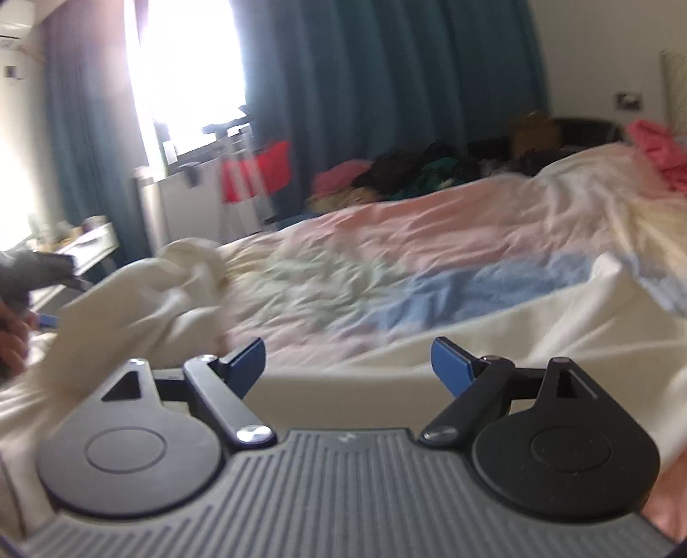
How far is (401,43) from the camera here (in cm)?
136.6

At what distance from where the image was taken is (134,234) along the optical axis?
1659 mm

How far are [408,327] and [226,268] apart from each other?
14.38 inches

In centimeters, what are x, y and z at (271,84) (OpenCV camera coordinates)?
(-39.7, -92.6, 140.0)

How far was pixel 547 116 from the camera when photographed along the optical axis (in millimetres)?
1536

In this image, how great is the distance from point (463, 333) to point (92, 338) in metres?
0.378

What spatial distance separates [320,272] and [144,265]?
0.866ft

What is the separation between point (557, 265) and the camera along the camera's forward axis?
1.260 ft

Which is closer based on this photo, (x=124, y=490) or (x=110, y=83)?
(x=124, y=490)

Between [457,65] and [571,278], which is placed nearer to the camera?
[571,278]

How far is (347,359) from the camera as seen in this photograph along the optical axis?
12.30 inches

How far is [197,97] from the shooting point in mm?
1543

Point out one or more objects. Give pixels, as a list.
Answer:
- pink garment (657, 150)

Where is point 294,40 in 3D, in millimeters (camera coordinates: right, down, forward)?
(-283, -1160, 1324)

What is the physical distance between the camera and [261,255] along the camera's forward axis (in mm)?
596

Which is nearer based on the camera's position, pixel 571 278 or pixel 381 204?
pixel 571 278

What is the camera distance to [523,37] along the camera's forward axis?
1.354 meters

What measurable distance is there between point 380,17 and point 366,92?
454 millimetres
